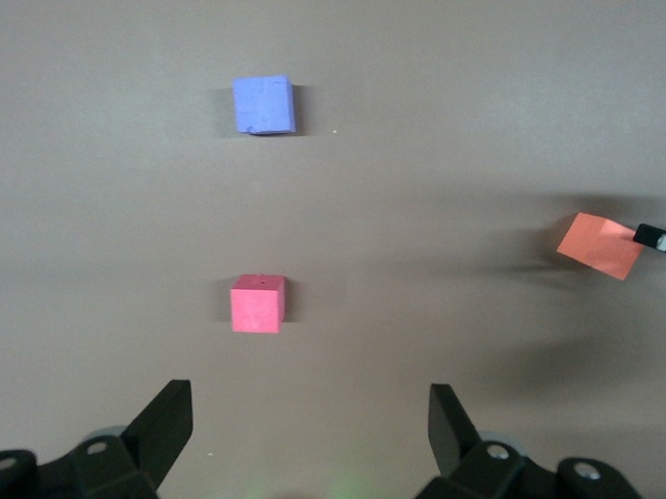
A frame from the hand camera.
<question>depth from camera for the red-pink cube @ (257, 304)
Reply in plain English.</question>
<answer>The red-pink cube @ (257, 304) lies at roughly 51.6 cm from the camera.</answer>
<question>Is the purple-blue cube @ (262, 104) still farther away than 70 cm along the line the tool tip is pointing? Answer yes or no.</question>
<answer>No.</answer>
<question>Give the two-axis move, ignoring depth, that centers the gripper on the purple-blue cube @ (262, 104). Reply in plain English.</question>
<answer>The in-plane displacement between the gripper axis and the purple-blue cube @ (262, 104) amounts to 7.3 cm to the left and 20.5 cm up.</answer>
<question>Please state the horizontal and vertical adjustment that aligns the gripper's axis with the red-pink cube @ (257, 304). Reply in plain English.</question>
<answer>The alignment correction needed for the red-pink cube @ (257, 304) in gripper coordinates is 9.1 cm to the left and 3.3 cm down.</answer>
